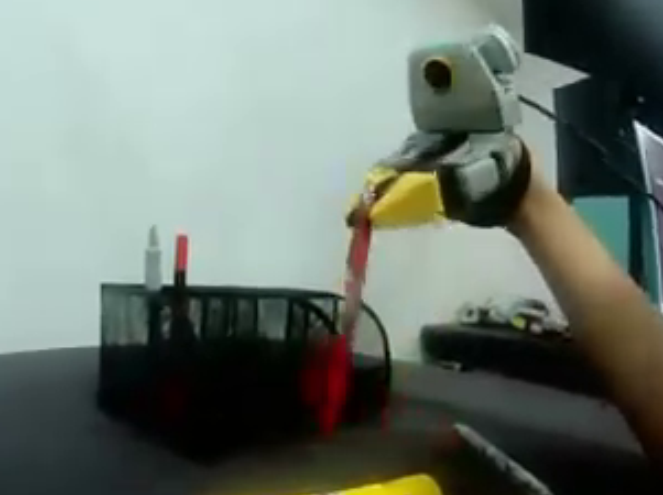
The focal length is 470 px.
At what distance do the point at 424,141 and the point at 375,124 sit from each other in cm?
85.8

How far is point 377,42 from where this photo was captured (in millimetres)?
1185

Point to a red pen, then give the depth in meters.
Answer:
(338, 346), 0.255 meters

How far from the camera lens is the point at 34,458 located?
0.202 meters

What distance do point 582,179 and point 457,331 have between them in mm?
576

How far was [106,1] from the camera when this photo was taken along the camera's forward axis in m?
0.601

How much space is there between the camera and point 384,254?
119.3cm

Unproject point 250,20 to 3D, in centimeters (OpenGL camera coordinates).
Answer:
(-12.9, 45.3, -83.9)

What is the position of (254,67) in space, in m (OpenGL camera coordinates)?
(-0.126, 0.349, -0.842)

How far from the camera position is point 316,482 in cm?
22.9

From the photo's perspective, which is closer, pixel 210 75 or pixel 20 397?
pixel 20 397

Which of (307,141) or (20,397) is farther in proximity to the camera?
(307,141)

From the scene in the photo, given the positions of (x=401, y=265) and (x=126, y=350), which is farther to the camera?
(x=401, y=265)

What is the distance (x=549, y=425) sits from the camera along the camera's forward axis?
38.0cm

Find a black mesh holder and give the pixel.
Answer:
(227,357)

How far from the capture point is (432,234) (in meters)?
1.392

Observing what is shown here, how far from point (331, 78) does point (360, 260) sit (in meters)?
0.862

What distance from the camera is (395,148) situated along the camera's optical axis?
47.88 inches

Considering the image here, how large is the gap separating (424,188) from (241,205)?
23.47 inches
